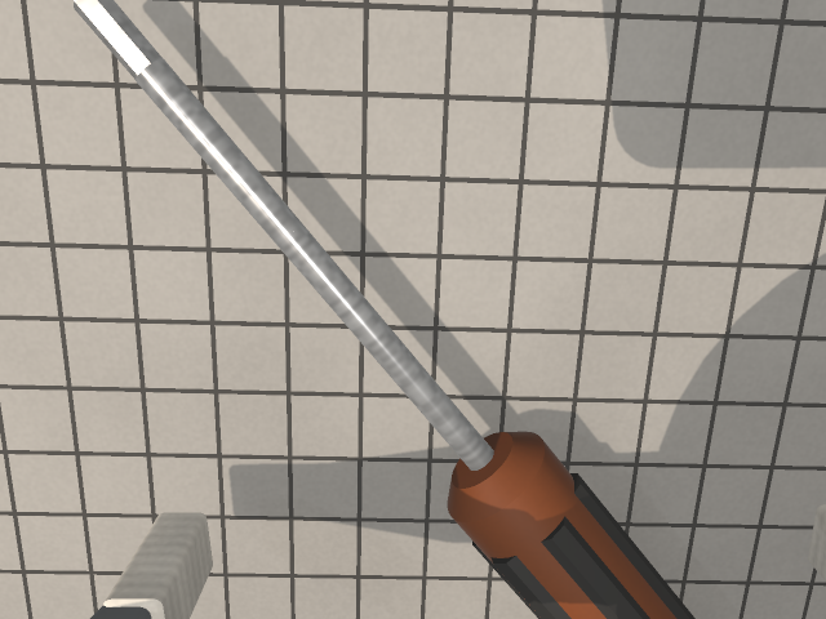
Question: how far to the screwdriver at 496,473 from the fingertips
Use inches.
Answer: The screwdriver at 496,473 is 0.4 in away.

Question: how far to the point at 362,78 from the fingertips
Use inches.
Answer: The point at 362,78 is 2.5 in away.

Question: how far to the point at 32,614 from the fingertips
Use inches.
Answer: The point at 32,614 is 3.0 in away.

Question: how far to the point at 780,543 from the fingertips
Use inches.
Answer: The point at 780,543 is 1.9 in away.

